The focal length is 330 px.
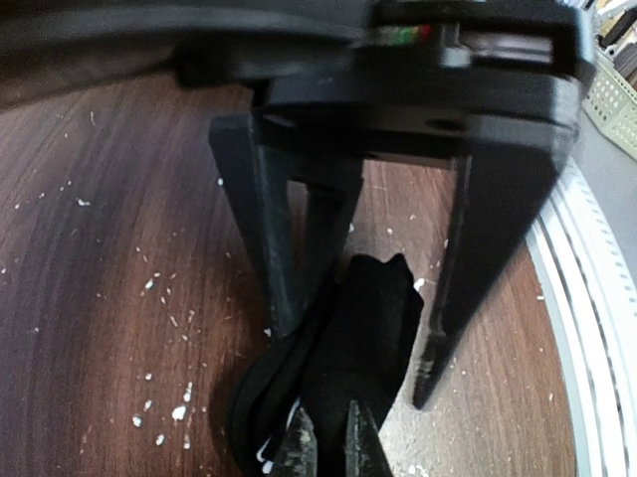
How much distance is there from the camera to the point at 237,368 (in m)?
0.110

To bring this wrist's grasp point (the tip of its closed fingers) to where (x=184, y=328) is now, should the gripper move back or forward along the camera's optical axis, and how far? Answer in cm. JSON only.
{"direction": "forward", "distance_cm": 1.8}

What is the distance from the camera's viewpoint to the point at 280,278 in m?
0.098

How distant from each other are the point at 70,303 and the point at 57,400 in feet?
0.123

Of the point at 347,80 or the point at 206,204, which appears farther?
the point at 206,204

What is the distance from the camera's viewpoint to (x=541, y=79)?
0.157 feet

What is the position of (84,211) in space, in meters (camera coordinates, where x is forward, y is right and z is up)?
(0.121, -0.108, 0.016)

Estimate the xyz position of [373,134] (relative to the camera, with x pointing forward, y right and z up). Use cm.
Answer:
(10.8, 1.5, 3.8)

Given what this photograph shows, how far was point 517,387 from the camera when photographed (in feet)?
0.435

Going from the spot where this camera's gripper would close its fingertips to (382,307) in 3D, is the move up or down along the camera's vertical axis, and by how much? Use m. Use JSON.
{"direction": "up", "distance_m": 0.034}

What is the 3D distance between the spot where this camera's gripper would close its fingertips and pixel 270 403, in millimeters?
20

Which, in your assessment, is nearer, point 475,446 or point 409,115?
point 409,115

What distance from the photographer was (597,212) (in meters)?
0.239

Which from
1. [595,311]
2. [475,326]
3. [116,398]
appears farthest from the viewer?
[595,311]

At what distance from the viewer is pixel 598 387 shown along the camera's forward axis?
144mm

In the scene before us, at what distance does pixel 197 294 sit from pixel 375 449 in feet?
0.277

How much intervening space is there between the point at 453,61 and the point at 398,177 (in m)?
0.128

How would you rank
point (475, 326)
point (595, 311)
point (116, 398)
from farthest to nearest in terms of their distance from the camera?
point (595, 311)
point (475, 326)
point (116, 398)

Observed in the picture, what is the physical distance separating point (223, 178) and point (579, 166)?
352 mm

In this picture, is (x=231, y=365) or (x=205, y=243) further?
(x=205, y=243)

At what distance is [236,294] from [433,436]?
95mm

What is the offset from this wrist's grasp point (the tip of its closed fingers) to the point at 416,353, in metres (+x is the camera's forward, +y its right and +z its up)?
(0.035, 0.035, 0.010)

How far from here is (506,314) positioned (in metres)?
0.153

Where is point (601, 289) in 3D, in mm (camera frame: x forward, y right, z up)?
(186, 199, -30)

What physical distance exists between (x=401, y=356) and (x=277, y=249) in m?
0.051

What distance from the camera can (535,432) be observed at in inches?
4.79

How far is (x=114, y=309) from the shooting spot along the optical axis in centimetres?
10.6
